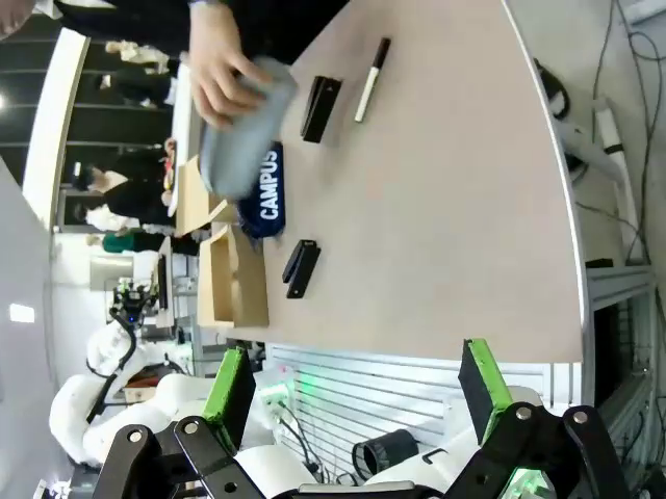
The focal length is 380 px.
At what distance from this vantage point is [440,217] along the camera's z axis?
1.396 ft

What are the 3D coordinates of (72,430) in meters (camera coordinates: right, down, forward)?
(-0.682, 0.455, 0.752)

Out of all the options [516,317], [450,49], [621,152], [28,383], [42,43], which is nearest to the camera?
[516,317]

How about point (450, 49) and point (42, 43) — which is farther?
point (42, 43)

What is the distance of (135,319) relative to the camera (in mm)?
1122

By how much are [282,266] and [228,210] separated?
0.734ft

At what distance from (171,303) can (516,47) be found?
2.458 m

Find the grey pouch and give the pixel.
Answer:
(240, 146)

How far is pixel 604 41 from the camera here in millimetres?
898

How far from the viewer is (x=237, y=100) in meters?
0.452

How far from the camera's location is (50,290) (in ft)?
15.317

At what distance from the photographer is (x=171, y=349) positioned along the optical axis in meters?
2.394

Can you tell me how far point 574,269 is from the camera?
0.286m

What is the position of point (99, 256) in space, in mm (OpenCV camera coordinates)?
(-3700, -22, 5238)

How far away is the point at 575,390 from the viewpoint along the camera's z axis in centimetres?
38.3

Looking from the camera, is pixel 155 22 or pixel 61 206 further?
pixel 61 206

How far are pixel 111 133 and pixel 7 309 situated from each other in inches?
136.12

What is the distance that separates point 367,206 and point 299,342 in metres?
0.326
